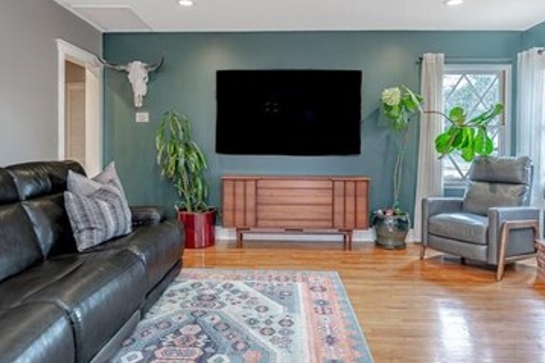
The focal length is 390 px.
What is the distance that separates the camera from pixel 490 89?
14.7 ft

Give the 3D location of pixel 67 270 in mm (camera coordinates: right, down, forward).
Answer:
(-1038, 441, 2028)

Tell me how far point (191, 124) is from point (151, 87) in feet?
2.08

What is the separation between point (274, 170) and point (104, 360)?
116 inches

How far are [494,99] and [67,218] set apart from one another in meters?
4.46

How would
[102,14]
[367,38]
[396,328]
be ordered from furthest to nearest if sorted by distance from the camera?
[367,38] → [102,14] → [396,328]

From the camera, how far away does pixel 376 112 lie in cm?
450

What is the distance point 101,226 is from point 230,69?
2551mm

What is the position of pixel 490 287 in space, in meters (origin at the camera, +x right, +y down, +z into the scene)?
(1.71, 0.81, 3.21)

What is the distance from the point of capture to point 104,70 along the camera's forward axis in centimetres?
448

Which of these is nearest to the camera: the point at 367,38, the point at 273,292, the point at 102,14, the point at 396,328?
the point at 396,328

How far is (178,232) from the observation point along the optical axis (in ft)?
9.93

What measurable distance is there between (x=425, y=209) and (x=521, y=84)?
177 centimetres

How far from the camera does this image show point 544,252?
3.36 metres

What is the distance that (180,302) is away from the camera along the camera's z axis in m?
2.76

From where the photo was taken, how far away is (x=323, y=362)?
211 centimetres

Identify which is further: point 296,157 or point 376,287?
point 296,157

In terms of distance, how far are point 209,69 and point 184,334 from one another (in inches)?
121

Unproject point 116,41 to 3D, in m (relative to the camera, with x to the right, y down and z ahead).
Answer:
(-1.84, -1.65, 4.48)

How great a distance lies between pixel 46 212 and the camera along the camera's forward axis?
248 cm

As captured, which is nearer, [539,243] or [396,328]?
[396,328]

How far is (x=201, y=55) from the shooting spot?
4.46 meters
